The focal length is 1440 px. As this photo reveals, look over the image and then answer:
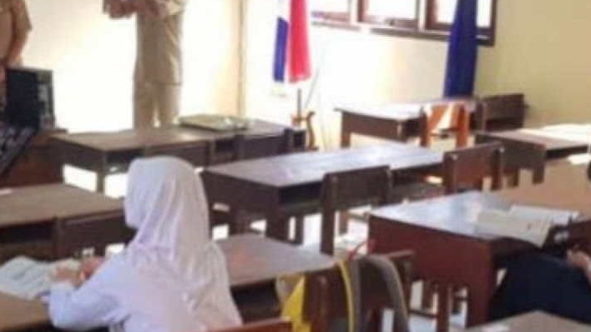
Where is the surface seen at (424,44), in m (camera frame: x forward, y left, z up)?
(9.20, -0.83, 0.78)

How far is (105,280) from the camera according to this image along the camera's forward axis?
3.50 meters

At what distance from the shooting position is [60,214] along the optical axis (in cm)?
477

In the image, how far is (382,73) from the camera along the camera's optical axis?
373 inches

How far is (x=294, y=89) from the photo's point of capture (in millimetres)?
9930

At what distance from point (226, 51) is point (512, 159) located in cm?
378

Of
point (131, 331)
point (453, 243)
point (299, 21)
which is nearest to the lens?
point (131, 331)

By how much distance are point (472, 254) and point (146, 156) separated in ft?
7.28

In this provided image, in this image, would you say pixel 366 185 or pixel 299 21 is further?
pixel 299 21

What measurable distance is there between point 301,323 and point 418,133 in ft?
14.4

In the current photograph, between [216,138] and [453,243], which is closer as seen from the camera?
[453,243]

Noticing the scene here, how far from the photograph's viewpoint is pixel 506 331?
3.52m

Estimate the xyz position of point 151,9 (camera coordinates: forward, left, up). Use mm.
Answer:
(8108, 806, 877)

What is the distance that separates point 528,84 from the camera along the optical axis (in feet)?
28.1

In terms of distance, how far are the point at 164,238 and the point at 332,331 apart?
0.50 metres

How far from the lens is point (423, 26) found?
365 inches

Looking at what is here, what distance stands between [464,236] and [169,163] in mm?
1448

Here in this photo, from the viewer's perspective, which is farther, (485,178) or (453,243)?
(485,178)

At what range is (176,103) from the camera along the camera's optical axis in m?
8.49

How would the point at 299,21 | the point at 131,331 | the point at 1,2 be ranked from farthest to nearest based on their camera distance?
the point at 299,21
the point at 1,2
the point at 131,331

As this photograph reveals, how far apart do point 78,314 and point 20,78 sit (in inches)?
138

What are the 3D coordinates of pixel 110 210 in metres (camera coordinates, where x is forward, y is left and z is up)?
(4.75, 0.61, -0.15)

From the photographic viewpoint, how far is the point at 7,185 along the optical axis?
673cm
